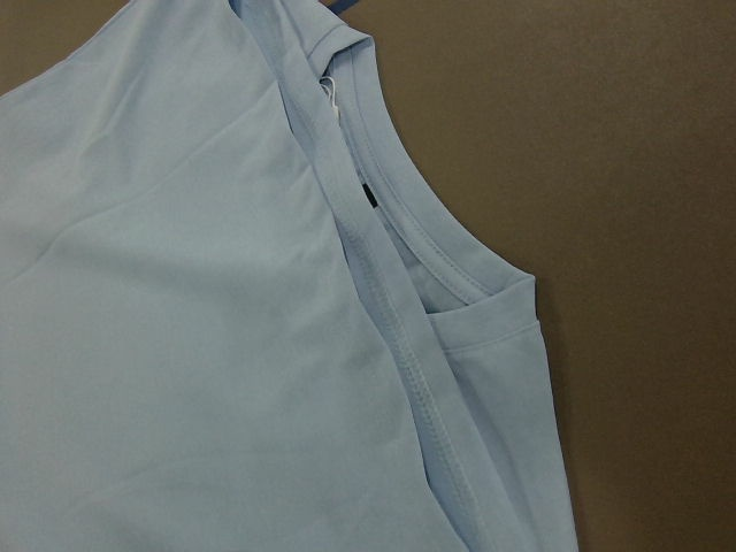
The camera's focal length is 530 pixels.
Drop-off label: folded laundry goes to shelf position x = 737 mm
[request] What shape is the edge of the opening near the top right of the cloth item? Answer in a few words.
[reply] A curved arc
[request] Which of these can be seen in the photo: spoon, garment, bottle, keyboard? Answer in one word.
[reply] Garment
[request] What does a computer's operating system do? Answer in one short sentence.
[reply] It manages the computer's hardware and lets other programs run.
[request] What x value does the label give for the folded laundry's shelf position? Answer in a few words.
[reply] 737 mm
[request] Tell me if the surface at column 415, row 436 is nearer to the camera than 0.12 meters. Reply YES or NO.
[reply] NO
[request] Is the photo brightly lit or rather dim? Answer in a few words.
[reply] Rather dim
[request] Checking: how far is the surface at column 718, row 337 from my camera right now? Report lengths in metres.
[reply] about 0.189 meters
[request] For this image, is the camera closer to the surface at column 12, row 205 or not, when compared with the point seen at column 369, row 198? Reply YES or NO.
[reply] NO
